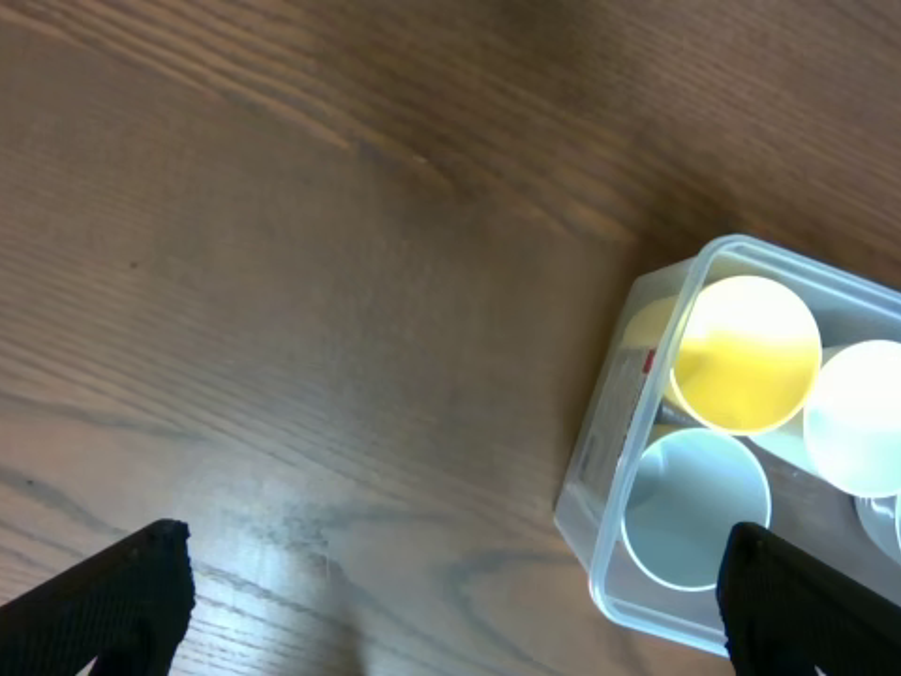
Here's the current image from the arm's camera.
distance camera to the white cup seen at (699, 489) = 12.5 inches.
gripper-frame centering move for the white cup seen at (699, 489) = Right 5.2 inches and down 5.4 inches.
